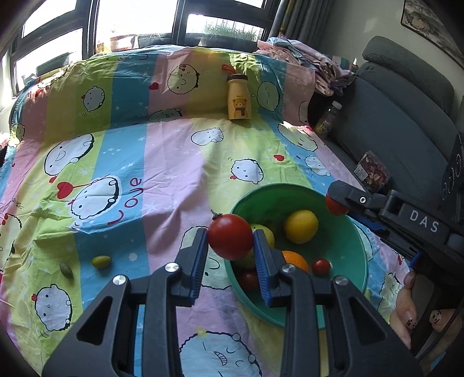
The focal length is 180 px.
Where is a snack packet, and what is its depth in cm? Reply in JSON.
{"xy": [373, 170], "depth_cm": 44.8}
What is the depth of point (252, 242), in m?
0.121
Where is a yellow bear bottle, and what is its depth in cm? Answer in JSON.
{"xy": [238, 97], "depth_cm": 45.2}
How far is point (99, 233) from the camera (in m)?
0.194
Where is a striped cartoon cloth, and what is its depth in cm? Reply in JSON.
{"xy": [162, 174], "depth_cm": 30.3}
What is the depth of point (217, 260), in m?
0.224
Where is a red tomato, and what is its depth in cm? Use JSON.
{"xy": [230, 236], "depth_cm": 11.5}
